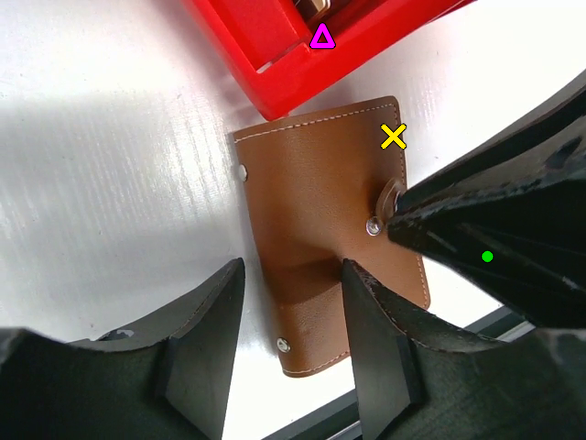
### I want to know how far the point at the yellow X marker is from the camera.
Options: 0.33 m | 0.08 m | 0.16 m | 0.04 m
0.16 m

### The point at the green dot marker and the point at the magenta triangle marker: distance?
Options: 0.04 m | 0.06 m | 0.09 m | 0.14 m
0.09 m

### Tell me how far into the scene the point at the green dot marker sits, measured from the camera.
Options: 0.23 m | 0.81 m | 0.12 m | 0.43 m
0.12 m

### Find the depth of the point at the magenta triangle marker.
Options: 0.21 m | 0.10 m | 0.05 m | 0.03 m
0.10 m

